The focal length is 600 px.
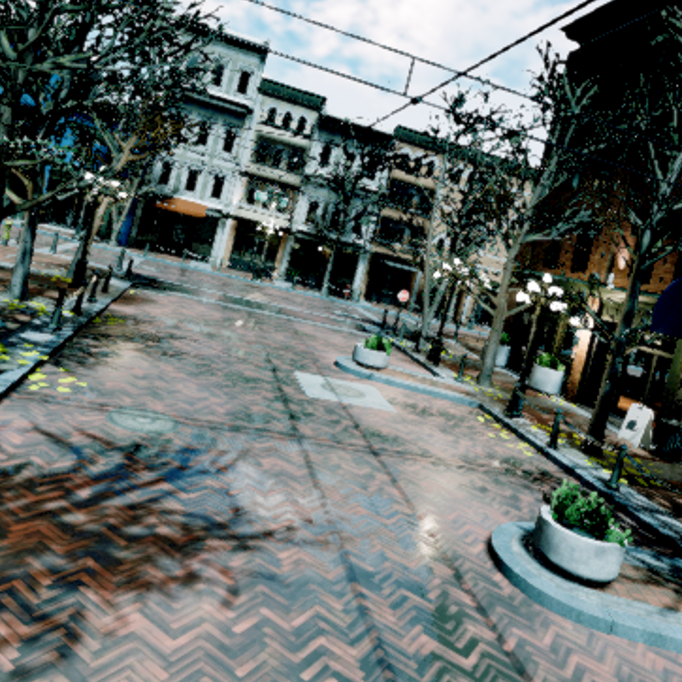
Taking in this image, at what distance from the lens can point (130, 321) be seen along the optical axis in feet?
53.1

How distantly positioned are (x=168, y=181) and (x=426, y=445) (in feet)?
100

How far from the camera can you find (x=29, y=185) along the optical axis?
566 inches

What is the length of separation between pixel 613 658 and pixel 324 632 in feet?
9.55

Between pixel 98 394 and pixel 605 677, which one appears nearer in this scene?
pixel 605 677

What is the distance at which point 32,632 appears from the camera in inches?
188

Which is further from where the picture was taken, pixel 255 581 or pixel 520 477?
pixel 520 477

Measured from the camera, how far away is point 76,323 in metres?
13.8

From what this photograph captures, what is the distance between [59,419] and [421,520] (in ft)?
16.8

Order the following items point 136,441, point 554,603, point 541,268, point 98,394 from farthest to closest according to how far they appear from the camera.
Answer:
point 541,268 > point 98,394 > point 136,441 > point 554,603

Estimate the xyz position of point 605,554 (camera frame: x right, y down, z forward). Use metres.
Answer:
(3.02, 2.38, 7.05)

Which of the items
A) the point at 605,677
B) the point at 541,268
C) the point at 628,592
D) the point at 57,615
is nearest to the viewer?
the point at 57,615

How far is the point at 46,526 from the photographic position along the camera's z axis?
6114 mm

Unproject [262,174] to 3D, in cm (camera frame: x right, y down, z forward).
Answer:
(-495, -1082, 3794)

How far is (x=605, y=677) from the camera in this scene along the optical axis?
5837mm

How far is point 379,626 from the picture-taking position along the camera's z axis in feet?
19.0

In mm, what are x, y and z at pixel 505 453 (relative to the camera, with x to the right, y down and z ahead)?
(3367, 2198, 12407)

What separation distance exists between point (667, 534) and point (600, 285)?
1074 cm

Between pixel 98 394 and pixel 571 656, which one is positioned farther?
pixel 98 394

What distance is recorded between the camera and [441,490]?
9489 millimetres

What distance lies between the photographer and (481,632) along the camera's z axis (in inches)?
239

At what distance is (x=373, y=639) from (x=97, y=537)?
2.75m

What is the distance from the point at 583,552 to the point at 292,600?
3396 millimetres
